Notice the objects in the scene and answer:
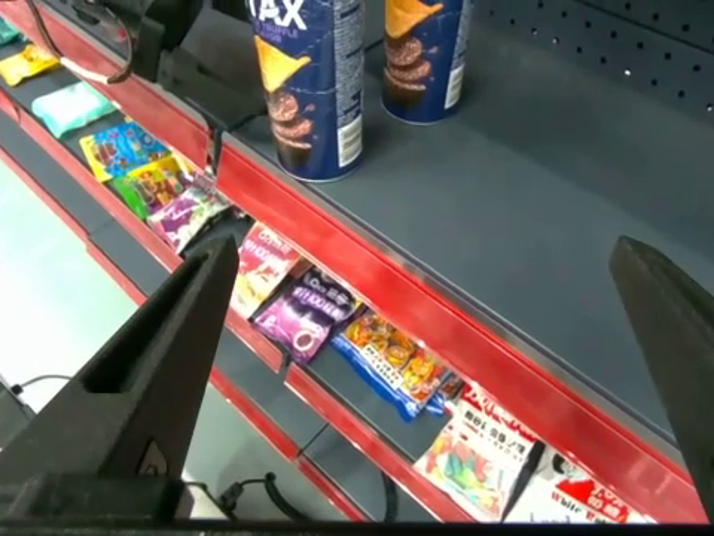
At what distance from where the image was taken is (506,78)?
1.427 ft

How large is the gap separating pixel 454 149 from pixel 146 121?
27.3 centimetres

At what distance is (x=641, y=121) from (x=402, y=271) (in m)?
0.263

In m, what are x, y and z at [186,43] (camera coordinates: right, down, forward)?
(-0.162, -0.213, 0.475)

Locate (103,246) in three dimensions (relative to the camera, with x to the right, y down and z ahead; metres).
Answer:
(-0.668, -0.056, 1.333)

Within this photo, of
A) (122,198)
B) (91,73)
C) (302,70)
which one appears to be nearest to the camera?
(302,70)

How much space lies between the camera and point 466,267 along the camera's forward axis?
311mm

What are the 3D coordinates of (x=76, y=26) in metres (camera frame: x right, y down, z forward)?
(-0.271, -0.234, 0.489)

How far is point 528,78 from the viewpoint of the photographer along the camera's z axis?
0.435 metres

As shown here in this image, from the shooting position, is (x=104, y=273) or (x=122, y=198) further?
(x=104, y=273)

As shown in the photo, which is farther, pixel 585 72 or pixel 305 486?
pixel 305 486

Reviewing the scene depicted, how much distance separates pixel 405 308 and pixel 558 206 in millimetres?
135

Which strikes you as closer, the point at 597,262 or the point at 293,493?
the point at 597,262

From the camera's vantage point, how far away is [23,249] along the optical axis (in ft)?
4.954

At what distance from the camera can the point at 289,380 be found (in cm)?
73.4

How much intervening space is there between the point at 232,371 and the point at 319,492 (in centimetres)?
32.5

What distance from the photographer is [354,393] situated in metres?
0.689

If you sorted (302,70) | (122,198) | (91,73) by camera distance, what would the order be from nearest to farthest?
(302,70) → (91,73) → (122,198)

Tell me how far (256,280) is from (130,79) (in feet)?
1.299

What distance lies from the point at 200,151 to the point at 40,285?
1298mm

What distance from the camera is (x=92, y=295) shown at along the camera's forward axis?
55.56 inches

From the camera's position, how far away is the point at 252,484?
3.462 ft

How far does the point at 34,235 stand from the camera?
1.534m
